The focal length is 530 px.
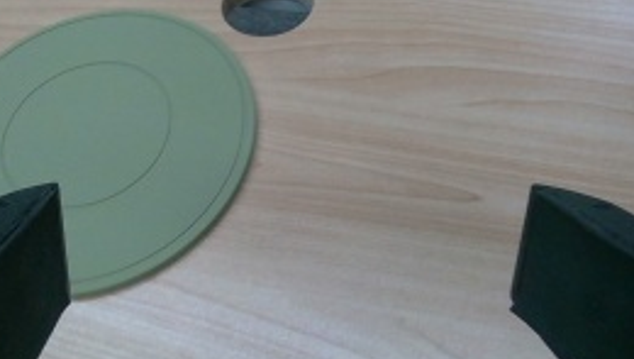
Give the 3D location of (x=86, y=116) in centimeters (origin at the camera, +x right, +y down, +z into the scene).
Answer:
(-11.3, -3.1, 24.6)

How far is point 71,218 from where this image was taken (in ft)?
0.72

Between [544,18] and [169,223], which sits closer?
[169,223]

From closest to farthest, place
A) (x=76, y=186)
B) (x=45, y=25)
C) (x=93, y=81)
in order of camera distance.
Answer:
(x=76, y=186) → (x=93, y=81) → (x=45, y=25)

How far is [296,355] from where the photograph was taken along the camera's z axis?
19.4 centimetres

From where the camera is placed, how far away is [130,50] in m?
0.27

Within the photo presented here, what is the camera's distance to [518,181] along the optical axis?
23.0 centimetres

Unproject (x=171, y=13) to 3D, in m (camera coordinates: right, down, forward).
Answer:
(-0.080, -0.091, 0.282)

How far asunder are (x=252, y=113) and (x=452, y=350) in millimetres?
129

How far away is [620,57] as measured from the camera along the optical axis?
26.3cm

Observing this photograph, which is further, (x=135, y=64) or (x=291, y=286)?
(x=135, y=64)

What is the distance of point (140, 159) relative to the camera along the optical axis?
23.3 centimetres

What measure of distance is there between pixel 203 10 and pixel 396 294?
7.08 inches

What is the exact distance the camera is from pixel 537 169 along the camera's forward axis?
0.23m

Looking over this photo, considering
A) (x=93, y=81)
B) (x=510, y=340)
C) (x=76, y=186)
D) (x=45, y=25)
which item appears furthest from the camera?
(x=45, y=25)

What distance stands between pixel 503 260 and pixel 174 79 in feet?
0.55

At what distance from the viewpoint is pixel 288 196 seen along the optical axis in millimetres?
226

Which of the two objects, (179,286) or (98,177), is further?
(98,177)

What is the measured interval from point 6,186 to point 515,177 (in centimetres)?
22.4

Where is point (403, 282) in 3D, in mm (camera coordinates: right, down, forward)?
(32, 39, 209)

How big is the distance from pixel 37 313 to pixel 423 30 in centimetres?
23.7

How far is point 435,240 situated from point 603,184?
73mm

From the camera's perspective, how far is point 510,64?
261 millimetres
